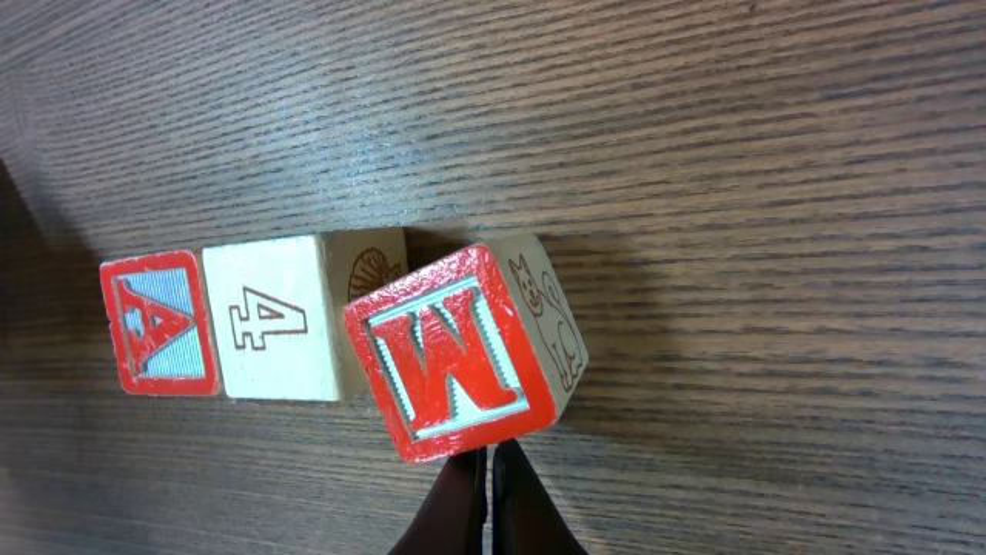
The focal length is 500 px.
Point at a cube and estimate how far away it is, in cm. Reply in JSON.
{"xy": [464, 332], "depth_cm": 7.6}
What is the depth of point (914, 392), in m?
0.084
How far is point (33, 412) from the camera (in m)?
0.173
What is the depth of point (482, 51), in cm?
10.1
